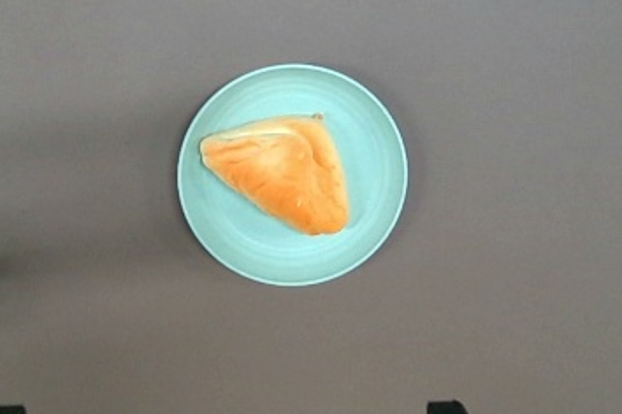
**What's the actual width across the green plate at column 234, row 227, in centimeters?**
20.1 centimeters

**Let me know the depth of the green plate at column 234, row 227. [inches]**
24.1 inches

